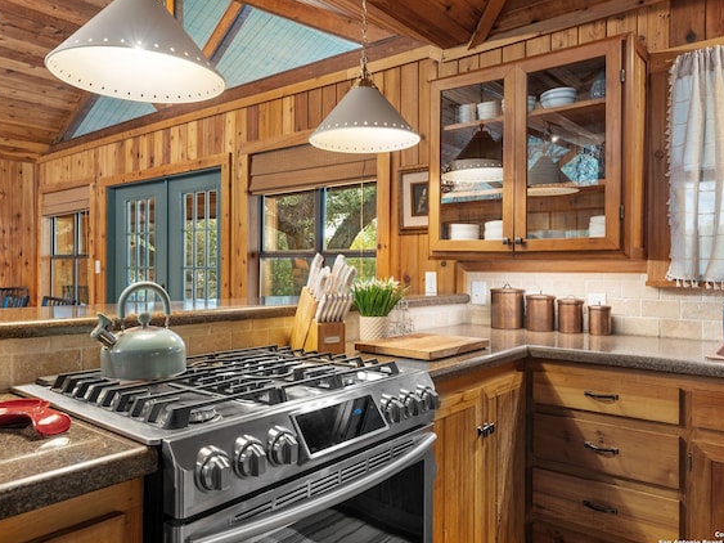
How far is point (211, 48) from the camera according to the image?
4103mm

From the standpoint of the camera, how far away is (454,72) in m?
3.01

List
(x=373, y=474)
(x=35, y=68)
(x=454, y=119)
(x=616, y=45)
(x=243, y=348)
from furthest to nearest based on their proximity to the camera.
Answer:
(x=35, y=68) > (x=454, y=119) > (x=616, y=45) > (x=243, y=348) > (x=373, y=474)

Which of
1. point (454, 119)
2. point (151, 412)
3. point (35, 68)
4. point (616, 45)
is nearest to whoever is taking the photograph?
point (151, 412)

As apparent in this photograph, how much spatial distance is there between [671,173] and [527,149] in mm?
589

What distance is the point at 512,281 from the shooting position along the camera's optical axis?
288cm

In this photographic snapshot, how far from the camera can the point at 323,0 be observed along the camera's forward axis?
108 inches

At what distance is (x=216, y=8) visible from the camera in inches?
158

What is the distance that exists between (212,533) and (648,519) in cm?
162

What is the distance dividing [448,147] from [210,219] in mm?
2310

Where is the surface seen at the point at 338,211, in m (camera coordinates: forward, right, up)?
(3.63, -0.15, 0.39)

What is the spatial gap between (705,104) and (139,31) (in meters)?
2.15

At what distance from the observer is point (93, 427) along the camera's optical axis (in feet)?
3.45

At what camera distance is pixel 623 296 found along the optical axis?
2570 mm

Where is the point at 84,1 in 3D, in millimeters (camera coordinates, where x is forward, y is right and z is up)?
(4532, -2240, 2172)

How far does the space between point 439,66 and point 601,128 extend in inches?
42.0

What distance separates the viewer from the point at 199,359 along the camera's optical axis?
5.47ft

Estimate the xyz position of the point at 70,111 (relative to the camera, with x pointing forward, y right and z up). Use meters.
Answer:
(5.83, -3.03, 1.66)

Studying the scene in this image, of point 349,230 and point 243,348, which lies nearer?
point 243,348

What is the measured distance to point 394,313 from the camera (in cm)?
228

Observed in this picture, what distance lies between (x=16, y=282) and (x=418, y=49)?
17.8ft

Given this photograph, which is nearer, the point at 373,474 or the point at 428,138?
the point at 373,474
